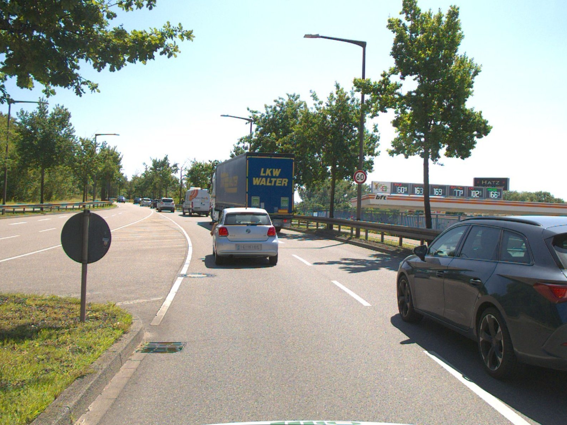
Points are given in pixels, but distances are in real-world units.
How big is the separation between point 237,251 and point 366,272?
325 centimetres

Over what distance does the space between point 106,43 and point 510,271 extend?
5166mm

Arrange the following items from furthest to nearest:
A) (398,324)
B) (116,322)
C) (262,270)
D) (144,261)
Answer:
1. (144,261)
2. (262,270)
3. (398,324)
4. (116,322)

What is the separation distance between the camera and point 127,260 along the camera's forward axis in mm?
15661

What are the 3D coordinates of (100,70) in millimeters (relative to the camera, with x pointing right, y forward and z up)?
(-2442, 7653, 1815)

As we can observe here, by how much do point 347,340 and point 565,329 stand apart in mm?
2685

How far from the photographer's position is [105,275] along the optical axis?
12.5 metres

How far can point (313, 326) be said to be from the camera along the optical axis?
7.57 meters

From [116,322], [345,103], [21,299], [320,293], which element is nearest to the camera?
[116,322]

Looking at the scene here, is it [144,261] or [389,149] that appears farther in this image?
[389,149]

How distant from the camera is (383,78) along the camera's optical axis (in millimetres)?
18547

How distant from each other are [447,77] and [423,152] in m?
2.29

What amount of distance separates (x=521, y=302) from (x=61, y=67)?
557cm

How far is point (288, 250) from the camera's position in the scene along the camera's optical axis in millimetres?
19145

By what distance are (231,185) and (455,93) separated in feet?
61.4

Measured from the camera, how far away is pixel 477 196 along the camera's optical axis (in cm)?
5088

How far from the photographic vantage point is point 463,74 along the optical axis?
17465mm

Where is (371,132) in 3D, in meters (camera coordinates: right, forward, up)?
(4.70, 30.49, 4.09)

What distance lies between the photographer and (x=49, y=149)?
169 feet

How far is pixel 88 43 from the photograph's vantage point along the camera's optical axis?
6.73 m

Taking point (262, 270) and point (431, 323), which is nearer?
point (431, 323)

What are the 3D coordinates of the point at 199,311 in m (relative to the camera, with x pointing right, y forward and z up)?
(-1.26, 8.60, -1.42)

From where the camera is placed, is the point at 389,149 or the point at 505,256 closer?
the point at 505,256
